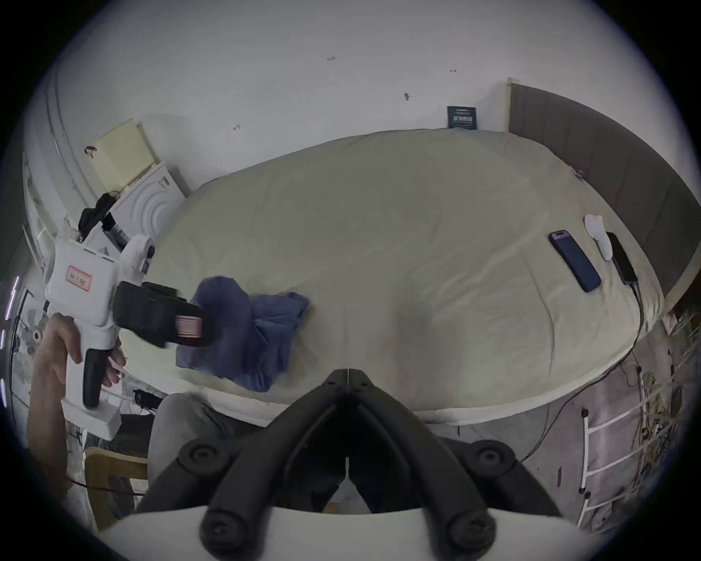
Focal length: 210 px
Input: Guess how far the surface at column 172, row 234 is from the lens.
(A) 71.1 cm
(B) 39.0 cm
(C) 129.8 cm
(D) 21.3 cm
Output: (A) 71.1 cm
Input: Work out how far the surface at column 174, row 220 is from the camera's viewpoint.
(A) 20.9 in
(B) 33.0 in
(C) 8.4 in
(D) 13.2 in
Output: (B) 33.0 in
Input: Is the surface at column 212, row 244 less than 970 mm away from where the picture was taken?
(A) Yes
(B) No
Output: (A) Yes
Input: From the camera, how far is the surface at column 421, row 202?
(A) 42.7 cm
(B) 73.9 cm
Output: (A) 42.7 cm
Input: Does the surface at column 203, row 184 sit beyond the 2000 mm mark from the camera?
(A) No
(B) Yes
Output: (A) No
